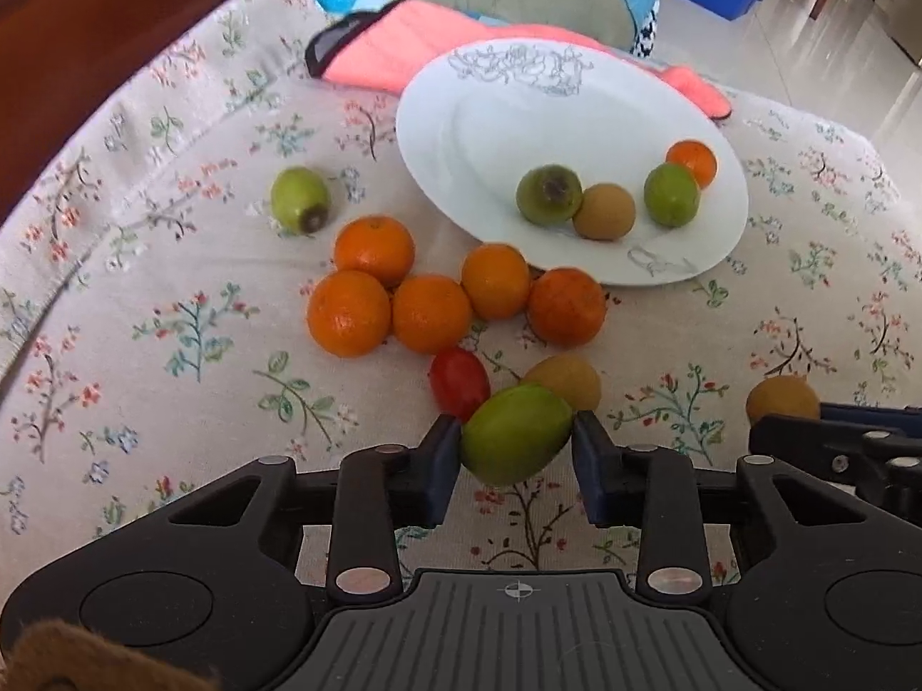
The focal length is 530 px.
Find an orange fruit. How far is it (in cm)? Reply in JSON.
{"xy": [347, 311], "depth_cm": 18.6}
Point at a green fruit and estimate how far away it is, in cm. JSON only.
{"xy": [521, 427], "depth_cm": 13.9}
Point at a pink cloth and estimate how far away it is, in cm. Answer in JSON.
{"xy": [406, 38], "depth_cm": 30.7}
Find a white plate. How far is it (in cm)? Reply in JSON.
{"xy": [490, 112], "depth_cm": 29.9}
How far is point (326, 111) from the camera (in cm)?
29.4
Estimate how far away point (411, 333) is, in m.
0.195
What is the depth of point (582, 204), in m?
0.244
